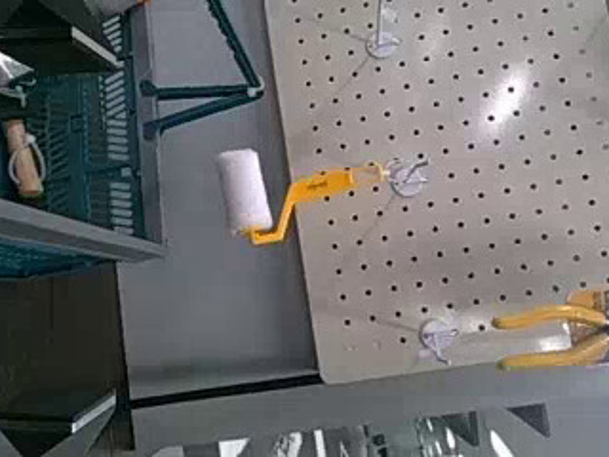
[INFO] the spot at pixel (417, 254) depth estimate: 460 mm
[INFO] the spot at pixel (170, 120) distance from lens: 405 mm
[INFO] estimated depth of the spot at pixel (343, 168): 485 mm
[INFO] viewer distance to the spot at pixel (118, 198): 400 mm
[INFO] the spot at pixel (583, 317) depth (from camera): 345 mm
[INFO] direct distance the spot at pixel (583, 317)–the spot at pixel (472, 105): 257 mm
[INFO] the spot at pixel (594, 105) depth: 448 mm
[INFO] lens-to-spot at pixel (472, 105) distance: 469 mm
